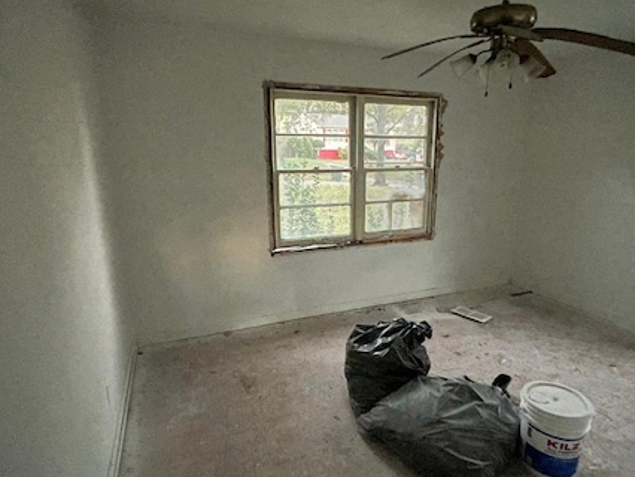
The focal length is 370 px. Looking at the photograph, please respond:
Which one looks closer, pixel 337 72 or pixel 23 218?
pixel 23 218

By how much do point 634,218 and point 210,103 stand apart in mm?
3579

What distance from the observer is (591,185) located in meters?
3.43

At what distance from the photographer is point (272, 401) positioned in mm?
2331

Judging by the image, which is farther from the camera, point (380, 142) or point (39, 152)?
point (380, 142)

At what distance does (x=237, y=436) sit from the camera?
2052mm

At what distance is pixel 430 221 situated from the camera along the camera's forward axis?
3.78 meters

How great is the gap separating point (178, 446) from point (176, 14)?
8.56ft

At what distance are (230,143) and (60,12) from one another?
4.38ft

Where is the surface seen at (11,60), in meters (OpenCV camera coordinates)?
(-0.87, -0.51, 1.10)

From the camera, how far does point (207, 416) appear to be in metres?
2.22

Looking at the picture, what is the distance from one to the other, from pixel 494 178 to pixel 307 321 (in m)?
2.46

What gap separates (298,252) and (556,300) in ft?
8.95

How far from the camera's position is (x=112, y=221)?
260 centimetres

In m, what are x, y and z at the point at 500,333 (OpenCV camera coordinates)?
(1.58, 0.82, 3.17)

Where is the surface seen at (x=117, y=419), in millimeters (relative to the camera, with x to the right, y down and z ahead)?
(-1073, 975, 2027)

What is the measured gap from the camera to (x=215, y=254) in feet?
10.1

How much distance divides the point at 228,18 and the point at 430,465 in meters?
2.86

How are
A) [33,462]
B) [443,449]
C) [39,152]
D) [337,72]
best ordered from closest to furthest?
[33,462] < [39,152] < [443,449] < [337,72]

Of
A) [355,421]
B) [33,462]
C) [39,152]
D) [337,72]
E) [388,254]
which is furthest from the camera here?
[388,254]

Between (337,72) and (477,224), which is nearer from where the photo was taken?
(337,72)

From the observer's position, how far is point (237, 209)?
308 cm

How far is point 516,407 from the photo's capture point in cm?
192
